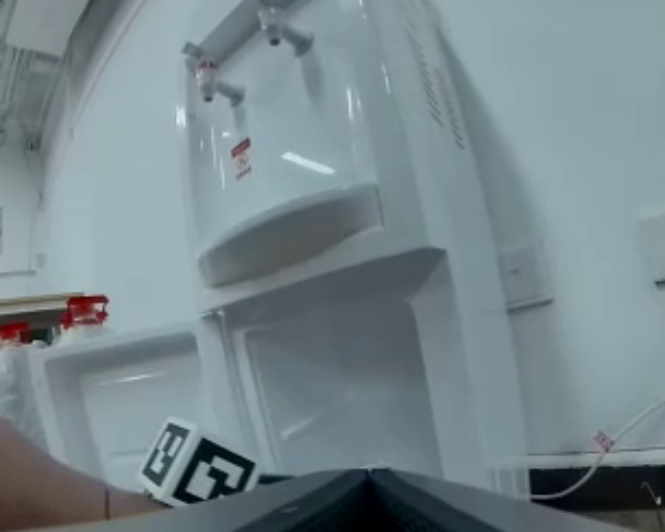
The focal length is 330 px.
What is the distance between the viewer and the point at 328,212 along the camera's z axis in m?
0.241

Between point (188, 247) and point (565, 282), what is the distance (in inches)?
19.43

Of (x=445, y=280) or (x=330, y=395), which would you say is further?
(x=330, y=395)

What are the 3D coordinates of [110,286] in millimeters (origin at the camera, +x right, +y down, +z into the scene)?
(-1078, 77, 1465)

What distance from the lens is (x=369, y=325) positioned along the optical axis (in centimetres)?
46.3

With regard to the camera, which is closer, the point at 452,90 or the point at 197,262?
the point at 197,262

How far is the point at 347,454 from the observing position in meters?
0.473

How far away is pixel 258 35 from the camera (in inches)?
14.88

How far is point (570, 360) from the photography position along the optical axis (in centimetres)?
36.6

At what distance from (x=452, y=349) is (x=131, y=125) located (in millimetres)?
1636

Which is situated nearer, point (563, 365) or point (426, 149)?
point (426, 149)

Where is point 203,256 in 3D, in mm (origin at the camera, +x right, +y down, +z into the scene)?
(-128, -11, 322)

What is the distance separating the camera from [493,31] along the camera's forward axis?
1.435ft

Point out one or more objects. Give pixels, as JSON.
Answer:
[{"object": "water dispenser", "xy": [291, 79]}]

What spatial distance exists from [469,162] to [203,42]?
39.5 centimetres

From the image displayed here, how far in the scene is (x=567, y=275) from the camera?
0.375 meters

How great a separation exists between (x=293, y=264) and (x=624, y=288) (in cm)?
41.2

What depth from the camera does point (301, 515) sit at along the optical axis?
0.216 feet
